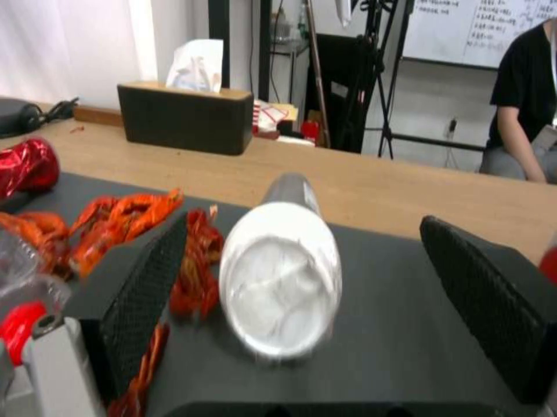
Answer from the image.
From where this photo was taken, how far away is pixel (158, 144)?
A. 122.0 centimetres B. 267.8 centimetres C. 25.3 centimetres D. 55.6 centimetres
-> D
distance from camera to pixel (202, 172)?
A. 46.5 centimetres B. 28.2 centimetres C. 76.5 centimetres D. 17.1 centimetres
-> A
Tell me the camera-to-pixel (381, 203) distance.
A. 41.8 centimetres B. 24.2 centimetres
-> A
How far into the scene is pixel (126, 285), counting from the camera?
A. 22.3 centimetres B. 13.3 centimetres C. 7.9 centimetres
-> C
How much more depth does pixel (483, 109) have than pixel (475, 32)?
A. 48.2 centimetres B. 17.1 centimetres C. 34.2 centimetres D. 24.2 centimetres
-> C
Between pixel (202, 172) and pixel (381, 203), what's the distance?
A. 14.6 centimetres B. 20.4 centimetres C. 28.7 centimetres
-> C
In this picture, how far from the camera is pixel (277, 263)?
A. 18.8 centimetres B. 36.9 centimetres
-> A
